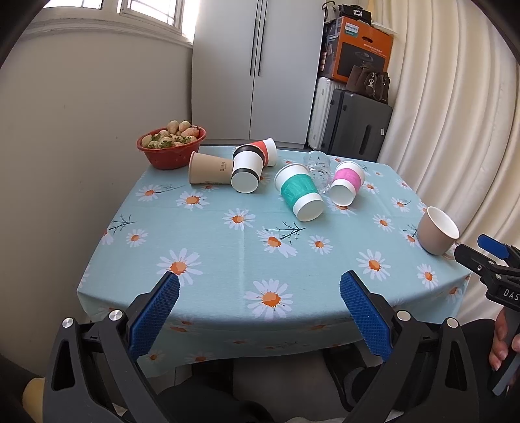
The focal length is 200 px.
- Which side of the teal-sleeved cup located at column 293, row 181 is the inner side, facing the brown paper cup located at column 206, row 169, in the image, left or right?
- Left
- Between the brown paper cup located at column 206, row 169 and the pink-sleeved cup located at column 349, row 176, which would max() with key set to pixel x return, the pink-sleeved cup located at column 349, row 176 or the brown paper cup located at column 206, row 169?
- The pink-sleeved cup
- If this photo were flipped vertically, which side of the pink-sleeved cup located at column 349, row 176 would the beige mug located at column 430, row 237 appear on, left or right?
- Right
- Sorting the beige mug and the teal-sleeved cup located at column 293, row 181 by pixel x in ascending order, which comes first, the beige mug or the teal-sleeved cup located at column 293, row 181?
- The teal-sleeved cup
